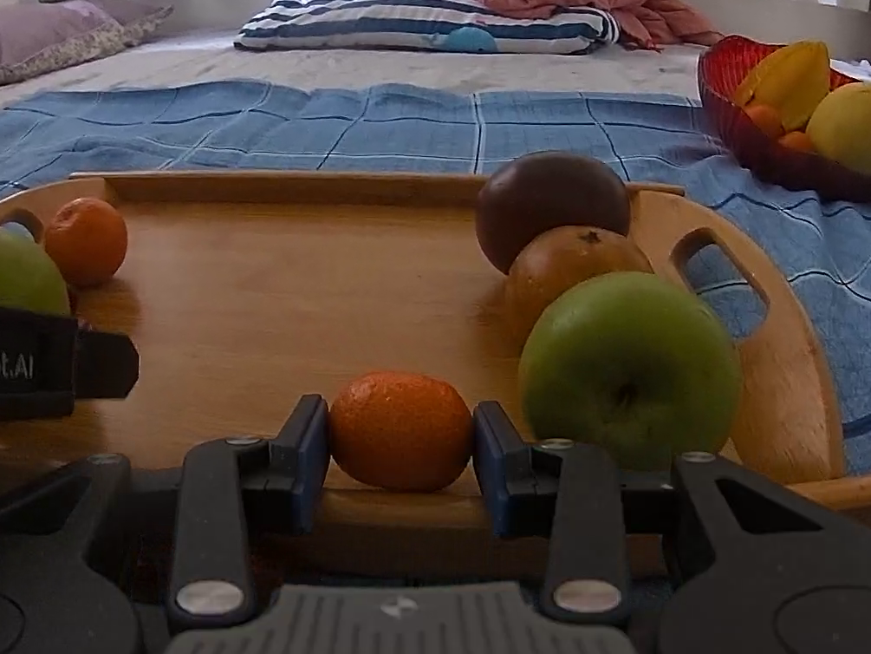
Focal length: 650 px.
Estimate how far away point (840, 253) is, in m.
0.311
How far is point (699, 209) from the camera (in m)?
0.290
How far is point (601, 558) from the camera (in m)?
0.064
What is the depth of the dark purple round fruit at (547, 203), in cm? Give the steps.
True size ≈ 6.3 cm
Endpoints: (476, 226), (620, 180)
Apparent size = √((620 − 476)² + (226 − 180)²) = 151 px
Depth = focal length × true size ÷ apparent size = 650 × 6.3 ÷ 151 = 27.1 cm
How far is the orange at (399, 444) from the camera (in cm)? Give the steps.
True size ≈ 2.6 cm
Endpoints: (396, 490), (404, 373)
Apparent size = √((404 − 396)² + (490 − 373)²) = 117 px
Depth = focal length × true size ÷ apparent size = 650 × 2.6 ÷ 117 = 14.4 cm
